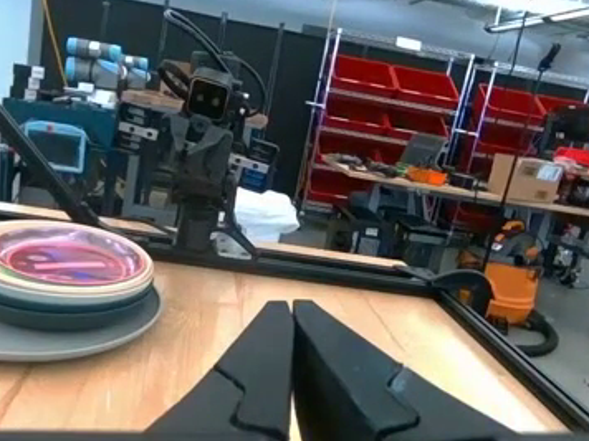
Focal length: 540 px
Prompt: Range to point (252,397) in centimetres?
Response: 6.5

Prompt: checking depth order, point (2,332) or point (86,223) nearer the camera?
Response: point (2,332)

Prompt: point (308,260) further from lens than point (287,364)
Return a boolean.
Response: True

